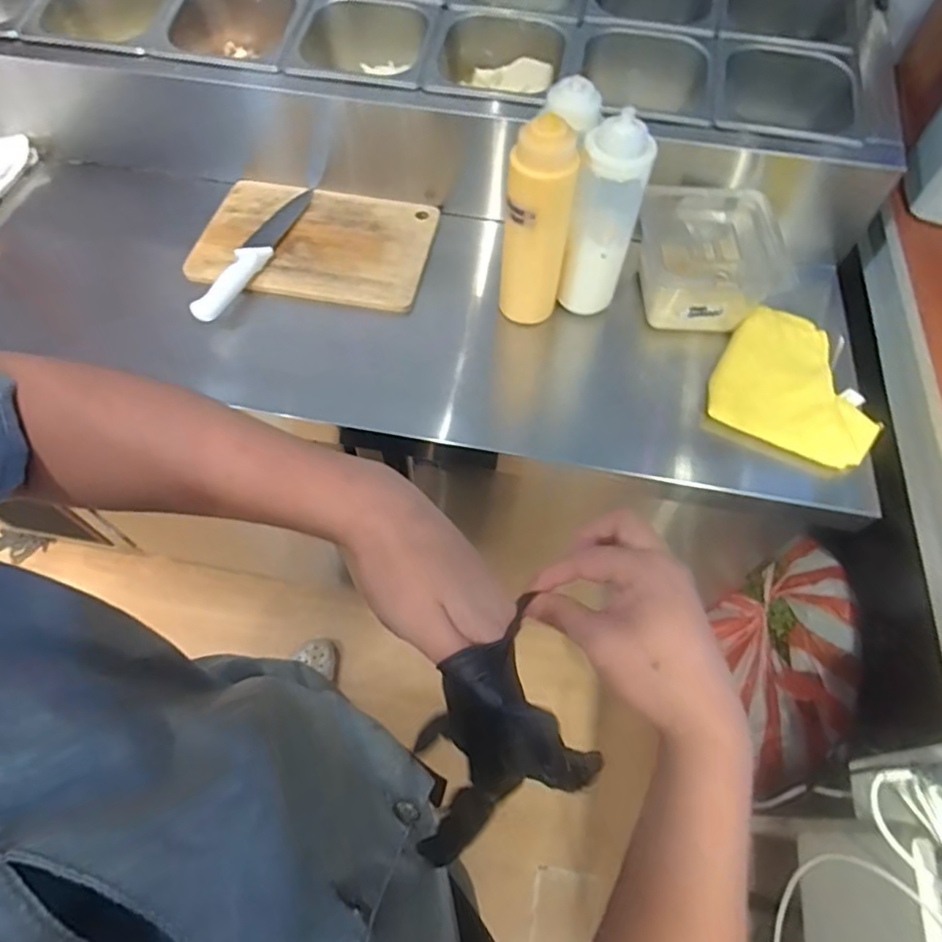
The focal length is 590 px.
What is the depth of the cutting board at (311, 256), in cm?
78.3
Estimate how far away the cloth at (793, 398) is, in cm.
67.9
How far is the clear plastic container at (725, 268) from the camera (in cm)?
72.2
